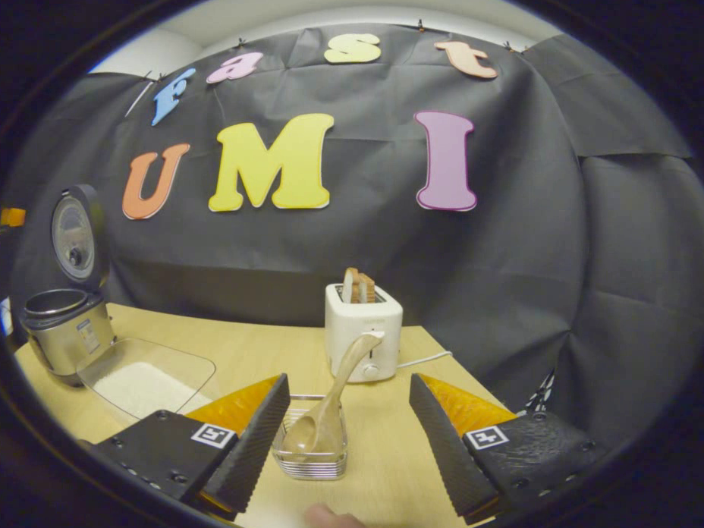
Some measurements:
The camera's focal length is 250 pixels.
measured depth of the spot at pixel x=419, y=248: 59.5 centimeters.
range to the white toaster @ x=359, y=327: 37.2 centimeters.
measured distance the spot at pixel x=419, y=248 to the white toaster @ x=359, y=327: 31.2 centimeters.
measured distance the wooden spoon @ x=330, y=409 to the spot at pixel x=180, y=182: 80.0 centimeters.
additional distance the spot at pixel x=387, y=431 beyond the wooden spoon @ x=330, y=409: 6.6 centimeters.
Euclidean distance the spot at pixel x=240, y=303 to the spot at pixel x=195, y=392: 36.7 centimeters.
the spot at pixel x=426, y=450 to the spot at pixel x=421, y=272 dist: 47.1 centimeters.
